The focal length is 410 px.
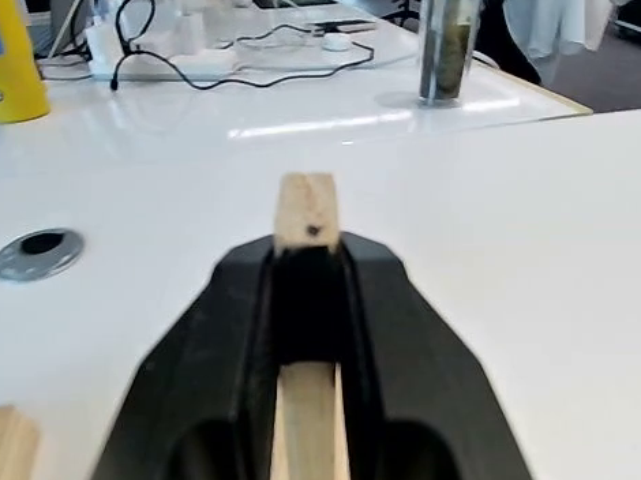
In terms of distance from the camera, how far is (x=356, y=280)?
7.4 cm

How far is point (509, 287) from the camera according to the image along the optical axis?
0.794 feet

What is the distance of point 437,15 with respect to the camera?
46.2 centimetres

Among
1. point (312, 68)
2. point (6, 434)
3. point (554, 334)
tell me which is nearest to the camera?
point (6, 434)

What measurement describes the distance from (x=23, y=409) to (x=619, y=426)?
0.252m

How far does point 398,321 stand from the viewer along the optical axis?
66 millimetres

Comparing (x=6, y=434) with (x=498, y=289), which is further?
(x=498, y=289)

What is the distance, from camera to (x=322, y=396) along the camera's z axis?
0.291 feet

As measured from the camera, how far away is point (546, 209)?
0.992 feet

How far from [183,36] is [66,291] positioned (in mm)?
539

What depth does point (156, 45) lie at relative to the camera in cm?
63.0

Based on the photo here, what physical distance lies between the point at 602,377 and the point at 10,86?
0.593 metres

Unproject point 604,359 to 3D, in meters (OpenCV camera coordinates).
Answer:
(0.133, 0.056, 0.205)

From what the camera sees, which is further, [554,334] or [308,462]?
[554,334]

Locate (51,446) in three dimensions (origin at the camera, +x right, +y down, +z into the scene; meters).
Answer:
(-0.109, 0.083, 0.162)

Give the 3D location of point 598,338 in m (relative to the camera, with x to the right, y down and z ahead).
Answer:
(0.136, 0.049, 0.215)

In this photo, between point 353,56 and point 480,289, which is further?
point 353,56

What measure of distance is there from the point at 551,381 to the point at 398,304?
165mm

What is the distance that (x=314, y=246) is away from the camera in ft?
0.260

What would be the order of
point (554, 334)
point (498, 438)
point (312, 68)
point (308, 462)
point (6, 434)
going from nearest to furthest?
point (498, 438) < point (308, 462) < point (6, 434) < point (554, 334) < point (312, 68)

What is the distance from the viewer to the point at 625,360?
0.205m

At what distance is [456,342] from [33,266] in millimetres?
275

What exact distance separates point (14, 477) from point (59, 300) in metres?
0.115
